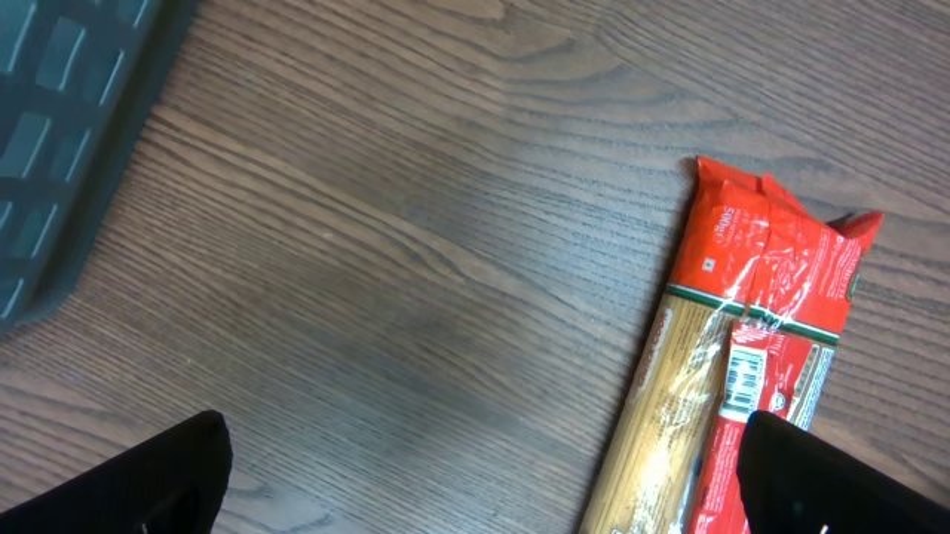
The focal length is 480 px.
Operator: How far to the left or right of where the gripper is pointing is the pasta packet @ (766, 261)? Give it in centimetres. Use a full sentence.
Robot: With respect to the gripper tips, the lateral displacement of the pasta packet @ (766, 261) is 13.1 centimetres right.
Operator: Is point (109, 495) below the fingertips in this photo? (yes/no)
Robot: Yes.
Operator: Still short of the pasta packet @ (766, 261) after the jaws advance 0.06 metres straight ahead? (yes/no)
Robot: yes
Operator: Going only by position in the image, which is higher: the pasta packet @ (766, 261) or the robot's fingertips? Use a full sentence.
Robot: The pasta packet @ (766, 261) is higher in the image.
